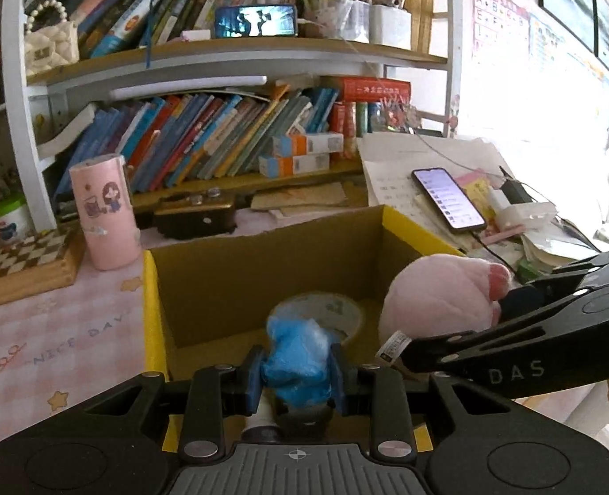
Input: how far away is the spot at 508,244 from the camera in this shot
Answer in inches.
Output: Depth: 18.1 inches.
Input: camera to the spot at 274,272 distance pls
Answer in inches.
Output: Approximately 12.1 inches.
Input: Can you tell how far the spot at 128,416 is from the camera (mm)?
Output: Estimated at 63 millimeters.
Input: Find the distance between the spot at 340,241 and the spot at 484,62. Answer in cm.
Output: Best guess: 129.8 centimeters.
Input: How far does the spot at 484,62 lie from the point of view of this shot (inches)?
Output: The camera is 42.4 inches from the spot at 484,62.
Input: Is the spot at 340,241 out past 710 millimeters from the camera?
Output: no
